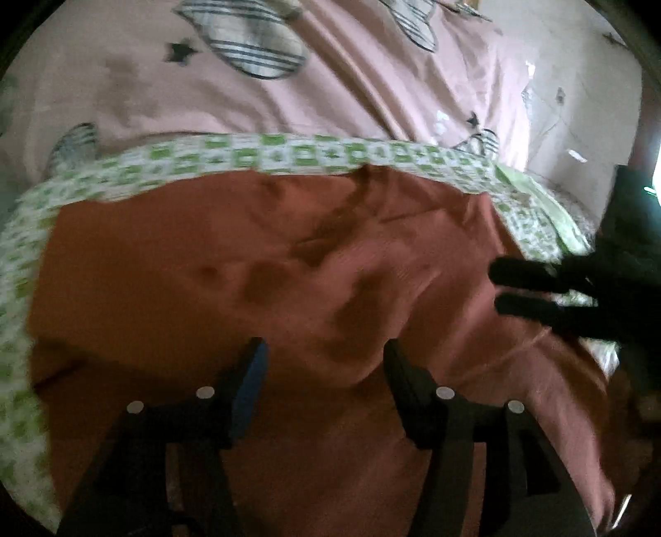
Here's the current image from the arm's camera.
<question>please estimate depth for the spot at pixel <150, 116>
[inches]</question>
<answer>9.5 inches</answer>
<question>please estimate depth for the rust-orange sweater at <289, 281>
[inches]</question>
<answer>7.3 inches</answer>
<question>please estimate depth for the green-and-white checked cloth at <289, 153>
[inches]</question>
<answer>12.7 inches</answer>
